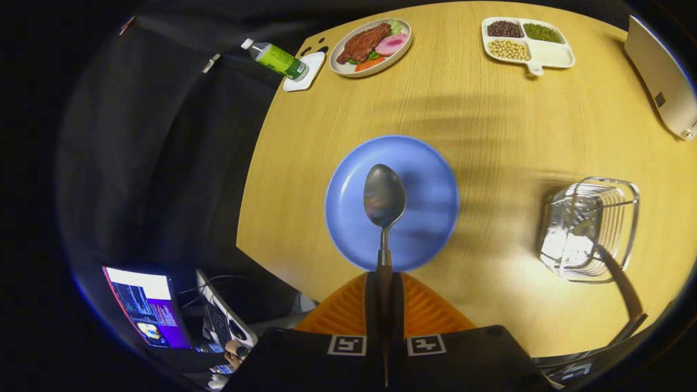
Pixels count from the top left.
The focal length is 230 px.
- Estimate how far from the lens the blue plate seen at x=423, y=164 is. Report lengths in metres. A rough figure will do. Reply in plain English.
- From the lens, the blue plate seen at x=423, y=164 is about 0.30m away.
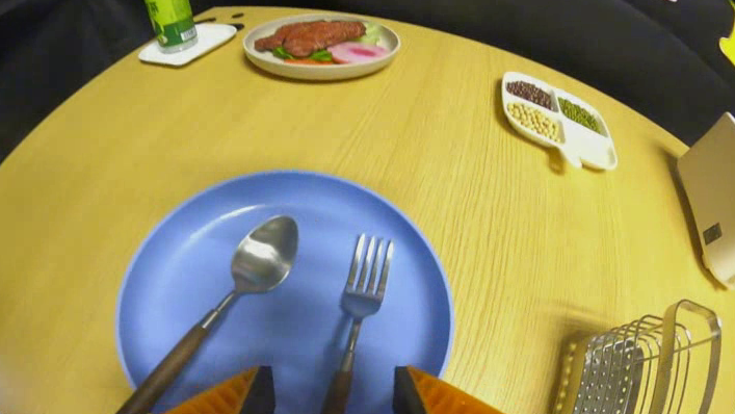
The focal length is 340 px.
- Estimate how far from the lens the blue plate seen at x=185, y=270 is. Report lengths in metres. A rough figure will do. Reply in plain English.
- From the lens, the blue plate seen at x=185, y=270 is about 0.20m away.
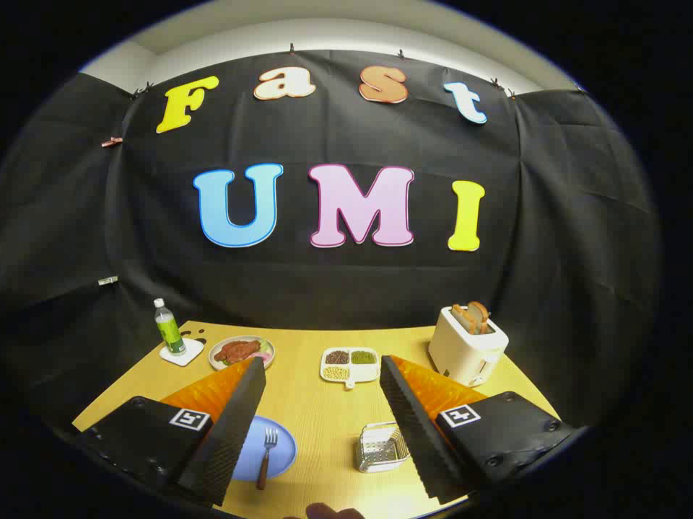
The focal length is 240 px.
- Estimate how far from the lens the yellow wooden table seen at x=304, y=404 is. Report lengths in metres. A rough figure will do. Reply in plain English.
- From the lens, the yellow wooden table seen at x=304, y=404 is about 0.43m away.
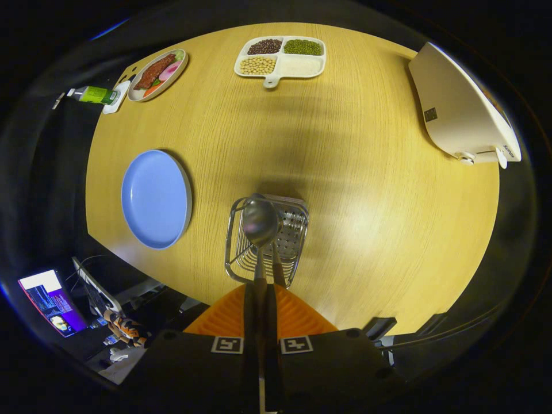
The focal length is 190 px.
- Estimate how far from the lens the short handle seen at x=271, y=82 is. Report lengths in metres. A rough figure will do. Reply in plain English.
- From the lens, the short handle seen at x=271, y=82 is about 0.24m away.
